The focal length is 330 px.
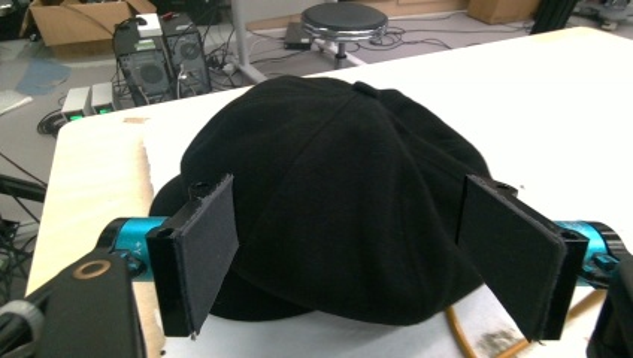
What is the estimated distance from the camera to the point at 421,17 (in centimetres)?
282.3

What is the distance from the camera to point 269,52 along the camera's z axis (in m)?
2.101

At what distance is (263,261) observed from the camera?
162 millimetres

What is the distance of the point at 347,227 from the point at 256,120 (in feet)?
0.281

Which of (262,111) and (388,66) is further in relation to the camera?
(388,66)

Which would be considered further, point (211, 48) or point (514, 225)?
point (211, 48)

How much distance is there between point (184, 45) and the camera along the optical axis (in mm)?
1425

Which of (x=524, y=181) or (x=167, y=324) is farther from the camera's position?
(x=524, y=181)

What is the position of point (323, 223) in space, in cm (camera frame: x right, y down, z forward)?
(0.3, 2.2, 16.6)

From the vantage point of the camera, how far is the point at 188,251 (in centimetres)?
7.2

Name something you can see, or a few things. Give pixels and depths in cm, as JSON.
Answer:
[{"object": "cap", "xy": [336, 179], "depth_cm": 17.3}]

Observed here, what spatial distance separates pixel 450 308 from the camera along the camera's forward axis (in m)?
0.205

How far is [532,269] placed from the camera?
72mm

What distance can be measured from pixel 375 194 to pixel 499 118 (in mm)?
289

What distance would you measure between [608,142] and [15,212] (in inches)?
56.04

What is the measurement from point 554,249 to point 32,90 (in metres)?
2.247

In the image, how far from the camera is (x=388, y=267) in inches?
6.43

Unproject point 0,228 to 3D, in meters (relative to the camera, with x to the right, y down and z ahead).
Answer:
(-0.922, 0.146, 0.940)
